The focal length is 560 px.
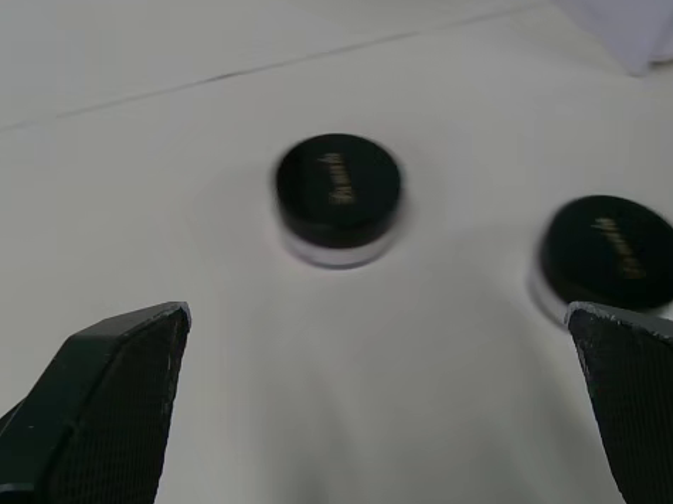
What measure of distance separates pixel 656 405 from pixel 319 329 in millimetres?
146

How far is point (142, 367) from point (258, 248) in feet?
0.522

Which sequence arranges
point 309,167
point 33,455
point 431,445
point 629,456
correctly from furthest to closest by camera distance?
1. point 309,167
2. point 431,445
3. point 629,456
4. point 33,455

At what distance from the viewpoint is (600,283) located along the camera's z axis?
19.2 centimetres

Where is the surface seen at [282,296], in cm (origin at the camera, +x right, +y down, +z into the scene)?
(-2.1, 1.8, 22.1)

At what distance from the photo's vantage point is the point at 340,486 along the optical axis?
17.3 cm

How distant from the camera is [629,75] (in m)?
0.312

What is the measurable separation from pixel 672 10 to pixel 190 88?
0.808 feet

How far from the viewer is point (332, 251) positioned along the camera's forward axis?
0.222 m

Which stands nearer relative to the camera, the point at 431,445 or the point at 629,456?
the point at 629,456

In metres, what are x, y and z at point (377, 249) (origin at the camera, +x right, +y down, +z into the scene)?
(0.017, -0.001, 0.229)

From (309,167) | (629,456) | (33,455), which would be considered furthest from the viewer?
(309,167)

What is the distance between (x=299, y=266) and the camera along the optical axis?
9.07 inches

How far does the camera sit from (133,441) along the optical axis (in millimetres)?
73

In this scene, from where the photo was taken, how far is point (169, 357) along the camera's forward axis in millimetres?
90

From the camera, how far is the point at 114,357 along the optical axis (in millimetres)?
69

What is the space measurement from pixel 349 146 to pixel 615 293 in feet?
0.384

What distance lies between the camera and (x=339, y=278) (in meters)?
0.227

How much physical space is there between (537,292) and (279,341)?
98mm

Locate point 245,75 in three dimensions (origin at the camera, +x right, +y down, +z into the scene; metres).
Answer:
(-0.050, -0.098, 0.312)

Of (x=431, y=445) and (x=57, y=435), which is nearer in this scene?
(x=57, y=435)

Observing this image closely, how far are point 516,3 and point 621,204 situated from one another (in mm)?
206

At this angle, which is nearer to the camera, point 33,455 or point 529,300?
point 33,455
